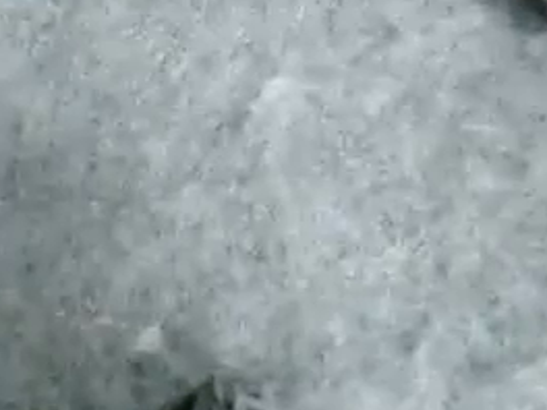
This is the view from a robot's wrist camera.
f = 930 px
How far from the camera would you say the point at <257, 332> is? Report lengths in cm. Round it.
Answer: 15
The point at <34, 116> or the point at <235, 330>: which one is nearer the camera?
Answer: point at <235, 330>
Any idea how far the point at <305, 326> is from the point at <425, 32>? Report lengths in cm. Round it.
Answer: 5
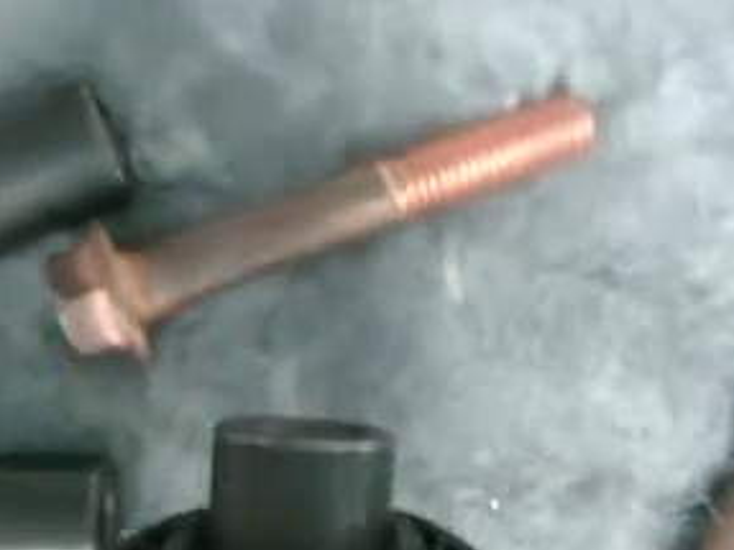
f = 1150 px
How far from the camera would you say the black sleeve near <295, 482> is? Report lengths in cm. Round it.
Answer: 11
Any idea how far the black sleeve near <295, 482> is from the point at <42, 213>? Report lengths in cm. Round it.
Answer: 5
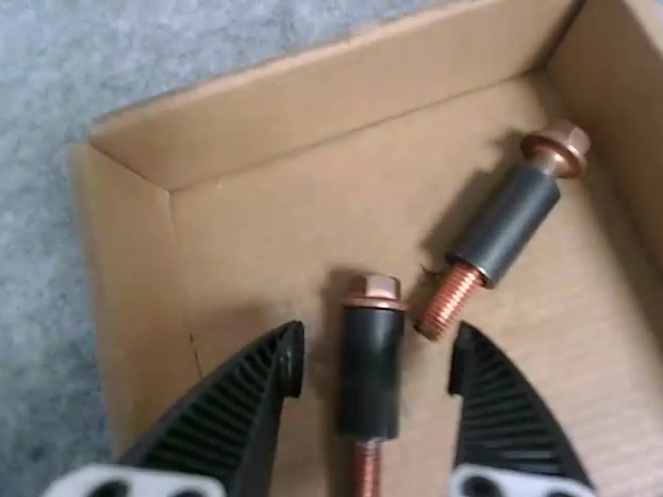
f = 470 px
How far from the camera would you say the cardboard box near <310, 105> is? Report lengths in cm. Round it.
Answer: 13
Any idea how far the cardboard box near <310, 105> is from the point at <5, 395>? Report lengths in cm. Round it.
Answer: 13
